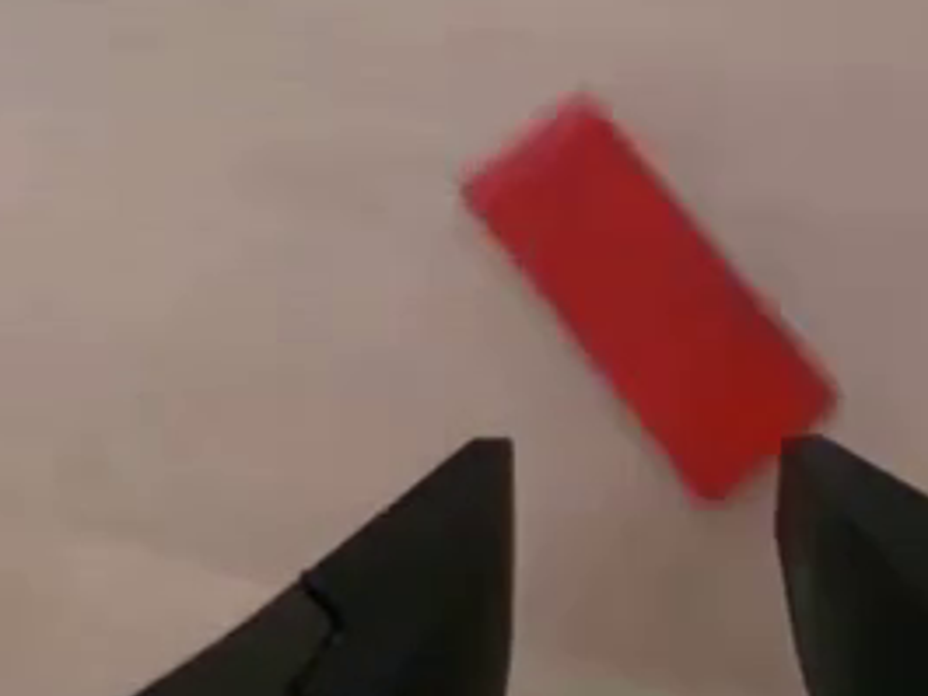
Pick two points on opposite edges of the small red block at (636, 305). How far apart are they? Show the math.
Real size ≈ 2.0 cm
Endpoints: (579, 351), (715, 245)
Size in the image = √((715 - 579)² + (351 - 245)²) = 172 px
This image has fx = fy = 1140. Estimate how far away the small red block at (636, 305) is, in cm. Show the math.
Depth = focal length · real size / size in the image = 1140 · 2.0 / 172 = 13.3 cm
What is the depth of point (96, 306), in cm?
14.5
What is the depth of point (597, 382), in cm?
13.4
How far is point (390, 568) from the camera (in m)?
0.08
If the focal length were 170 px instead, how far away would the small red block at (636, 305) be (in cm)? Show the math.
Depth = focal length · real size / size in the image = 170 · 2.0 / 172 = 2.0 cm
